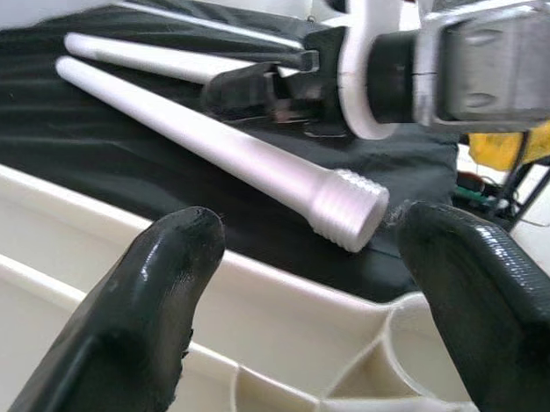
Of the spot at (488, 236) and the spot at (184, 178), the more remote from the camera is the spot at (184, 178).
For the spot at (473, 368) versus the spot at (355, 280), closer to the camera is the spot at (473, 368).
The distance between the lens and the spot at (129, 54) is four hundred thirty-six millimetres.
The spot at (155, 388) lies at roughly sixty-five millimetres from the camera.
Along the camera's viewing axis, the spot at (278, 119) is two hundred five millimetres out.
The spot at (278, 119) and the spot at (355, 280) are one hundred eleven millimetres apart.
